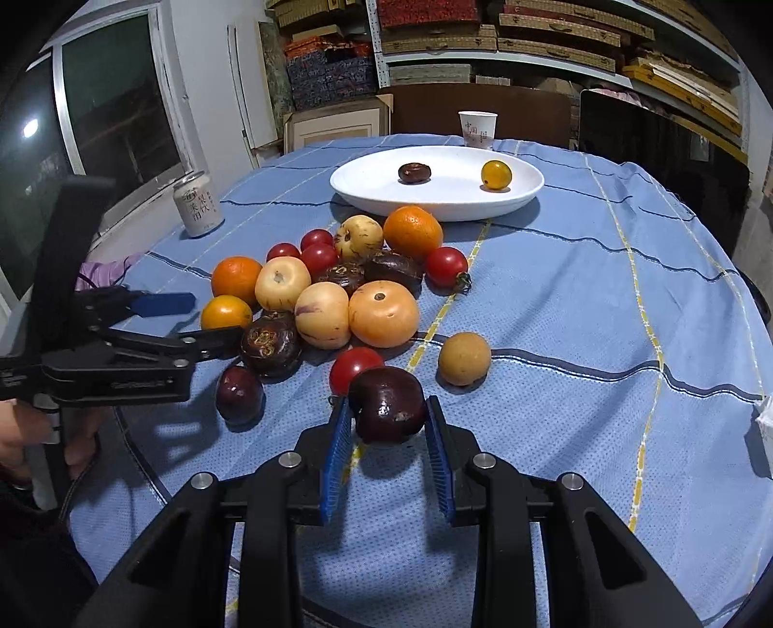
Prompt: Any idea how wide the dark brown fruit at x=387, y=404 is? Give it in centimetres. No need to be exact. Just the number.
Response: 3

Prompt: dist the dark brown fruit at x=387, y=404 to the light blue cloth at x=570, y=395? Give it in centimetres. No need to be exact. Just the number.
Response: 10

